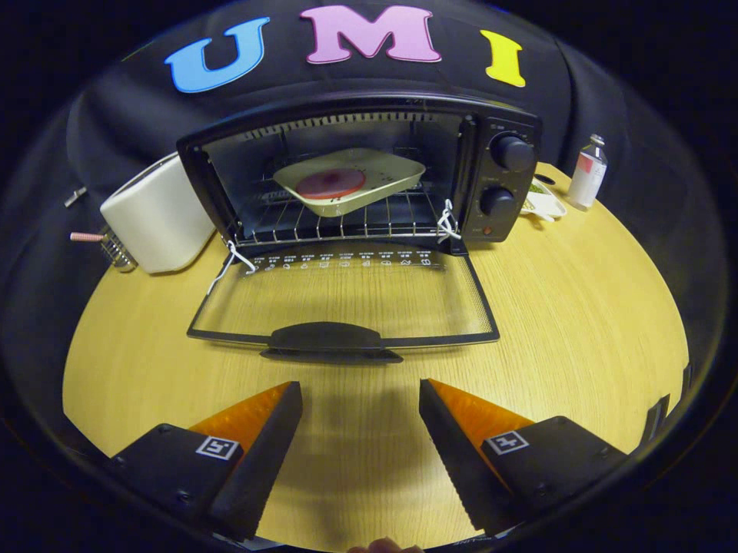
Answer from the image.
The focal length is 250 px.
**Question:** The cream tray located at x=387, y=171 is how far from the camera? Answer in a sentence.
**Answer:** The depth is 272 mm.

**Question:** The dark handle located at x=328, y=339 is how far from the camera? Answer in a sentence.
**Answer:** The depth is 173 mm.

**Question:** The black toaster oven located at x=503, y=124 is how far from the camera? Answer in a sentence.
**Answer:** The depth is 149 mm.

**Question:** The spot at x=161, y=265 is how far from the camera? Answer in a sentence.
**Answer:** The depth is 278 mm.

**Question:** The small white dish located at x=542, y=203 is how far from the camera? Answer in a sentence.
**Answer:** The depth is 336 mm.

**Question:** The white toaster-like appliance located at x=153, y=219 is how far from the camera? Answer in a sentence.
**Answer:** The depth is 221 mm.

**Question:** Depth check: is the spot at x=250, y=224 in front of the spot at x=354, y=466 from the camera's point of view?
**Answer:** nope

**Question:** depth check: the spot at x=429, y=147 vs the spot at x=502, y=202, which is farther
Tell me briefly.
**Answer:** The spot at x=429, y=147, I'd say.

